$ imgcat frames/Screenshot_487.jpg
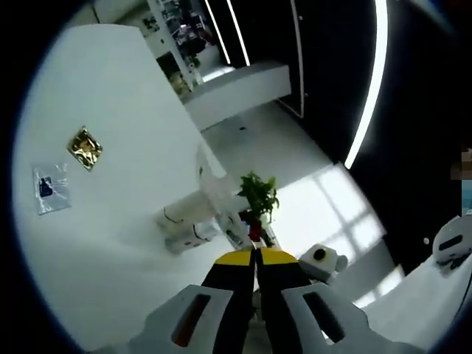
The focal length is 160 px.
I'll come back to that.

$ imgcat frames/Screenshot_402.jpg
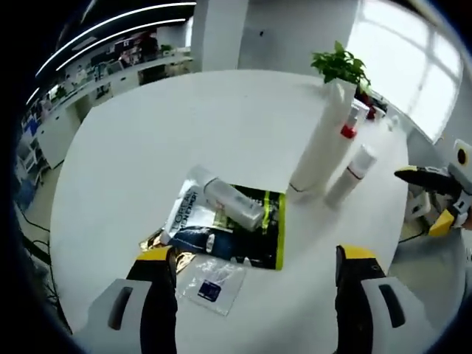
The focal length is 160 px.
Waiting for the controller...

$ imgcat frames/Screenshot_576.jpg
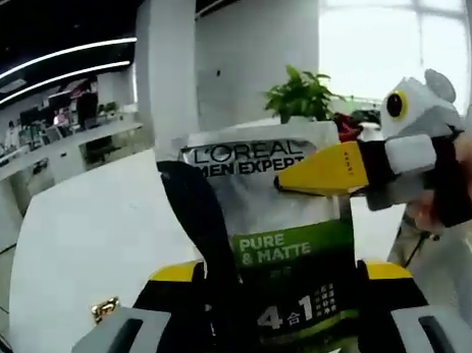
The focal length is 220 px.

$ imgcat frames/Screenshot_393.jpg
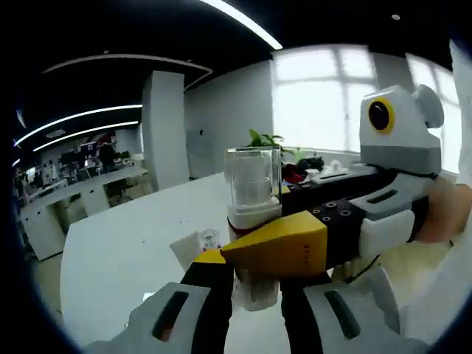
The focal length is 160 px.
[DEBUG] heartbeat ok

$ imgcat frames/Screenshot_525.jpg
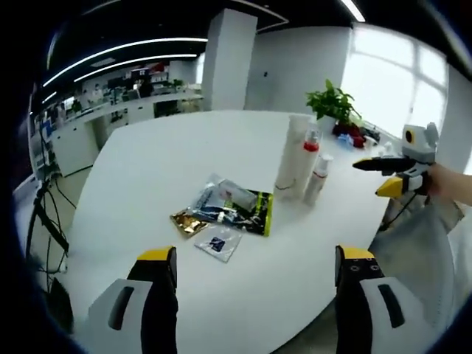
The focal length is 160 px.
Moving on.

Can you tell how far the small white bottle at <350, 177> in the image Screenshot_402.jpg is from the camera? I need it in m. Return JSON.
{"result_m": 0.19}
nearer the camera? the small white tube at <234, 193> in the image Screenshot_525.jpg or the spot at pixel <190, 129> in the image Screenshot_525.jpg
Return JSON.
{"result": "small white tube at <234, 193> in the image Screenshot_525.jpg"}
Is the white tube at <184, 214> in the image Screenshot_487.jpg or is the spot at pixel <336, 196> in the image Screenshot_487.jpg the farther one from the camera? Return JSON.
{"result": "spot at pixel <336, 196> in the image Screenshot_487.jpg"}
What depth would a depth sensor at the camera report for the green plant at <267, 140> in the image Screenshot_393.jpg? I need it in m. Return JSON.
{"result_m": 1.07}
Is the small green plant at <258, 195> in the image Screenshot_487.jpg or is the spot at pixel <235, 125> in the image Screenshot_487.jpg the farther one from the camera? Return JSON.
{"result": "spot at pixel <235, 125> in the image Screenshot_487.jpg"}
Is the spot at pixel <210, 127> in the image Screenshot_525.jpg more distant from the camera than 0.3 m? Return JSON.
{"result": true}
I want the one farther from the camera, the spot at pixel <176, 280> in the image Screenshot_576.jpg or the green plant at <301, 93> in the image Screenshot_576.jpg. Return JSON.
{"result": "green plant at <301, 93> in the image Screenshot_576.jpg"}
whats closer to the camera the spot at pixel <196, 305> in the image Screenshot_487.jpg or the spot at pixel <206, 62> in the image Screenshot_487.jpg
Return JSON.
{"result": "spot at pixel <196, 305> in the image Screenshot_487.jpg"}
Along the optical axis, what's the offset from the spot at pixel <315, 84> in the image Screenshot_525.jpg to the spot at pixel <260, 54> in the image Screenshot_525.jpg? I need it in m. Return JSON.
{"result_m": 0.56}
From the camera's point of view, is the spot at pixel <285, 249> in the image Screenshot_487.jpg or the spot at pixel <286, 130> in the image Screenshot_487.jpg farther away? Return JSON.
{"result": "spot at pixel <286, 130> in the image Screenshot_487.jpg"}
